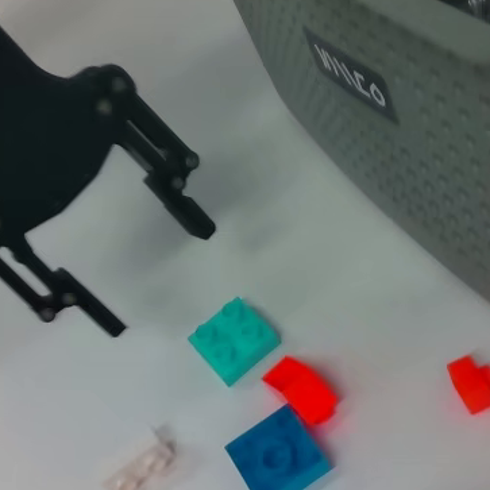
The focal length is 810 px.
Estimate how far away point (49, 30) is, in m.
0.619
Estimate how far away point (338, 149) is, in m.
0.376
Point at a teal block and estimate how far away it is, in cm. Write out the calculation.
Position in the image: (234, 340)
Edge pixels: (208, 362), (262, 316)
Size in the image = √((262 - 208)² + (362 - 316)²) = 71 px
Physical size ≈ 3.2 cm
Distance from the camera = focal length × physical size / size in the image = 810 × 3.2 / 71 = 36.5 cm
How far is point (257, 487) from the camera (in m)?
0.321
